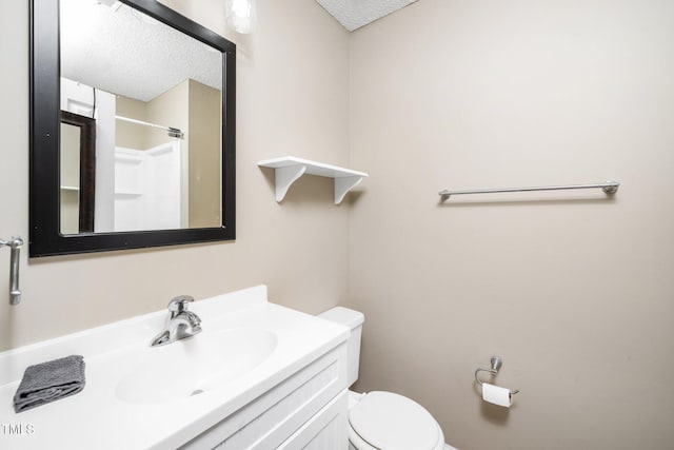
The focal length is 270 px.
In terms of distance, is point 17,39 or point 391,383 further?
point 391,383

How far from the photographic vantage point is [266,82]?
1226 mm

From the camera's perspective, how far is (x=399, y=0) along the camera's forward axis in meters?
1.49

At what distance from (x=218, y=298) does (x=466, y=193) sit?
1222 mm

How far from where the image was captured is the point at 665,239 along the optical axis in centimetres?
102

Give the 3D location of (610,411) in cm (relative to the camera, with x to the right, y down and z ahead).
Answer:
(110, 75, 111)

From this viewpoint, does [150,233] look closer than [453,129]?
Yes

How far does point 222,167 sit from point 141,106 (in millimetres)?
302

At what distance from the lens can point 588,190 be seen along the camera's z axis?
1.13m

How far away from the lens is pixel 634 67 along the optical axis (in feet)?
3.46

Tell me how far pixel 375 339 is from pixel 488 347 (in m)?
0.63

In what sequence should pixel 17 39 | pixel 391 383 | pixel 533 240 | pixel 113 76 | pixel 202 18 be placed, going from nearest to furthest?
1. pixel 17 39
2. pixel 113 76
3. pixel 202 18
4. pixel 533 240
5. pixel 391 383

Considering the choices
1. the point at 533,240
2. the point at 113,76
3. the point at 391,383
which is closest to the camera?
the point at 113,76

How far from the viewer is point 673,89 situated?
3.28 feet

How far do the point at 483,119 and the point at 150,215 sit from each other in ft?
4.86

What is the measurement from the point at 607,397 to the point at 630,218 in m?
0.73

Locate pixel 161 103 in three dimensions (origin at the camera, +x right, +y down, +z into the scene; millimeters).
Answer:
(-595, -411, 933)

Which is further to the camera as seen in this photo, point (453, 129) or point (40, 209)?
point (453, 129)

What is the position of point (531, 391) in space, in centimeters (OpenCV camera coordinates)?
(89, 76, 125)

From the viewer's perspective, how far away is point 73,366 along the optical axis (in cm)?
67

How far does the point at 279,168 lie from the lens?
1259 millimetres

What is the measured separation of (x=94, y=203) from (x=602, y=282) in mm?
1827

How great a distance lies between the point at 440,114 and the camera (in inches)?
57.5
